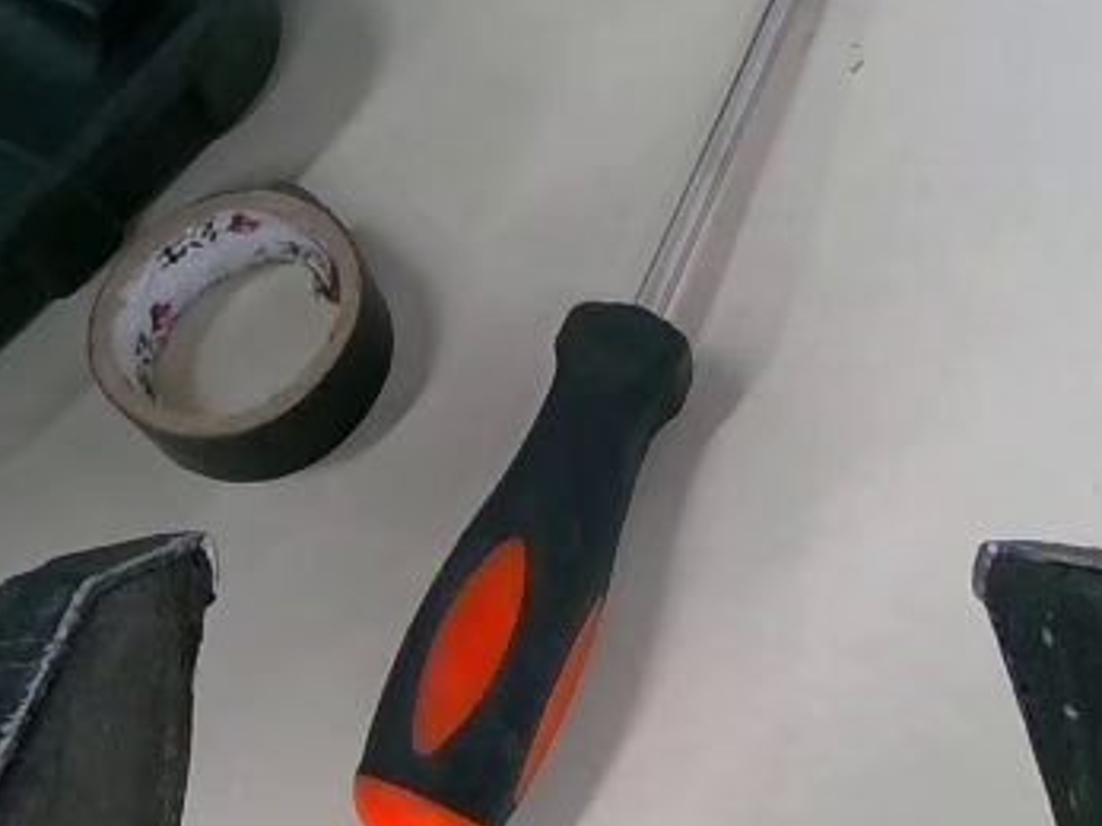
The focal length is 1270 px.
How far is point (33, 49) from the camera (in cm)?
25.2
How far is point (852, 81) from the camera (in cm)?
21.9
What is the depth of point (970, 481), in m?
0.19
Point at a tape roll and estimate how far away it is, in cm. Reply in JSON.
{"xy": [239, 230], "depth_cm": 22.7}
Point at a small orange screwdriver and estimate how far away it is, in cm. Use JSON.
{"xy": [493, 656], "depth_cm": 18.1}
